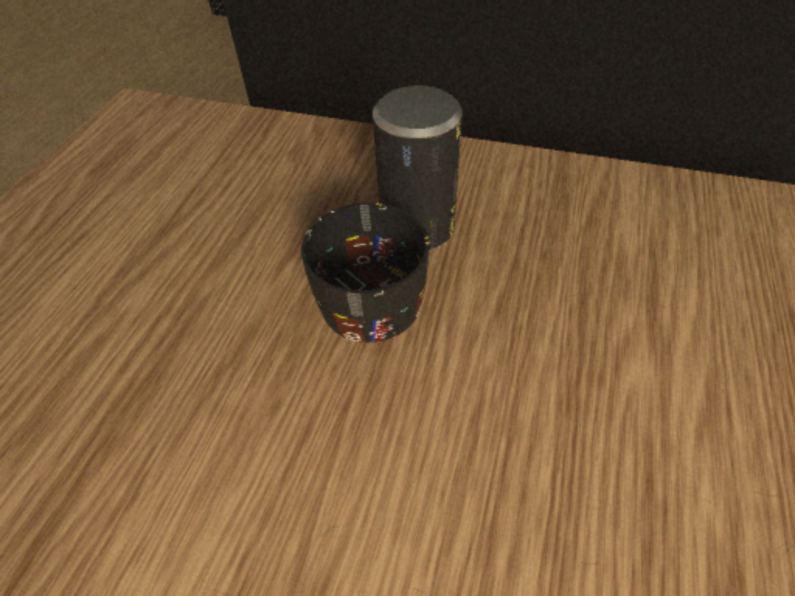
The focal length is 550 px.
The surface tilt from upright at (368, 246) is 6°.
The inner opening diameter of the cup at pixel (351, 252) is 8.7 cm.
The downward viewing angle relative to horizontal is 50°.
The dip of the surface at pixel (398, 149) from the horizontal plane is 90°.
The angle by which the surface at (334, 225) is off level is 88°.
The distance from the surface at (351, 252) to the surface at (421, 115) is 12.3 cm.
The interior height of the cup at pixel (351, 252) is 6.0 cm.
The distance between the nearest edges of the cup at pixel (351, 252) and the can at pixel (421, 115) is 1.4 cm.
